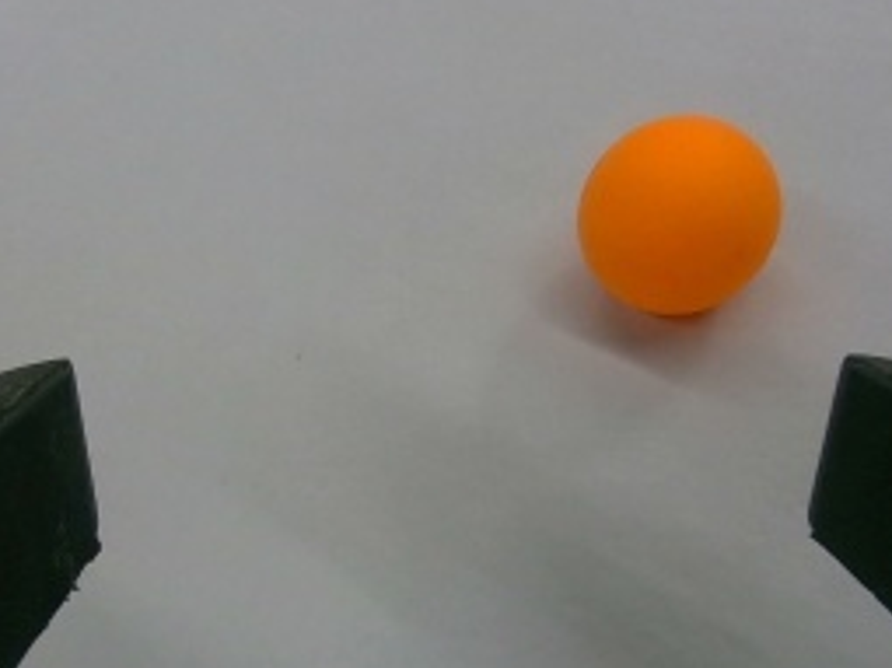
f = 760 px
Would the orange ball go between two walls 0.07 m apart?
yes

